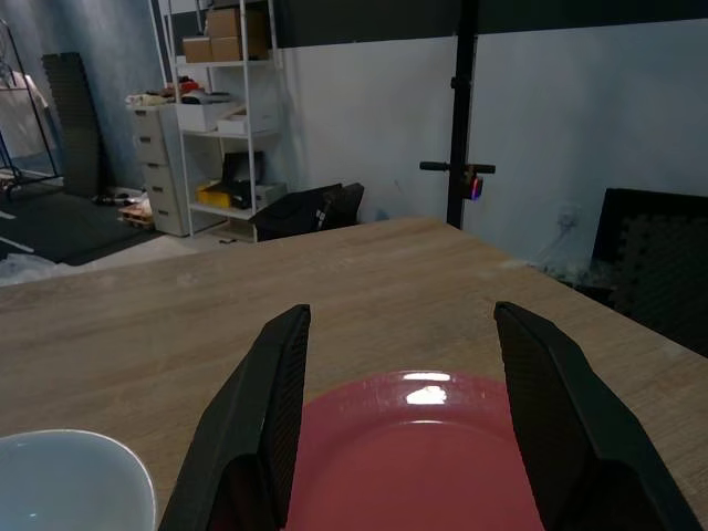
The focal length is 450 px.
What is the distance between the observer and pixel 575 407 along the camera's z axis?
0.234 feet

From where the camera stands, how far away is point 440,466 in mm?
236

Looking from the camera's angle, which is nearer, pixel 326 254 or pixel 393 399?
pixel 393 399

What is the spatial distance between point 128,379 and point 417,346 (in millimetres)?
215

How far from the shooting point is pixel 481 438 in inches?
9.95

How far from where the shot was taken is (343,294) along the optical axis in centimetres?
43.9

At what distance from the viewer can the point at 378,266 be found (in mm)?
501

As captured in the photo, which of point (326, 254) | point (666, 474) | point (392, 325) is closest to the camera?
point (666, 474)

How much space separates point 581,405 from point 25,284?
552 millimetres

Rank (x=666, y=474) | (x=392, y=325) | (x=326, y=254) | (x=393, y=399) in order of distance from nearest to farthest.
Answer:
(x=666, y=474) → (x=393, y=399) → (x=392, y=325) → (x=326, y=254)

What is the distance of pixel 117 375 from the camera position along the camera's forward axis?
1.071 feet

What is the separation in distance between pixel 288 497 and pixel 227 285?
399 millimetres

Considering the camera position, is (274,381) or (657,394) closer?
(274,381)

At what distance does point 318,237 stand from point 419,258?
0.472ft

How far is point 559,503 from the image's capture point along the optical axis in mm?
73

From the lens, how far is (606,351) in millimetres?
342

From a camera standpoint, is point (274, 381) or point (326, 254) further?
point (326, 254)

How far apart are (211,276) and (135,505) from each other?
0.318 m

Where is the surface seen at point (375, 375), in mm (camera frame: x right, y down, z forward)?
(11, 81, 312)

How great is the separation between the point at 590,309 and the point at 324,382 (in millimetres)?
253

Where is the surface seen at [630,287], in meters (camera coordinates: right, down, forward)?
(0.812, 0.084, 1.353)

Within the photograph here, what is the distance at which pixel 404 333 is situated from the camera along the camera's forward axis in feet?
1.222

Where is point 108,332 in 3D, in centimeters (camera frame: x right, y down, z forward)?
(-21.4, 6.3, 38.0)
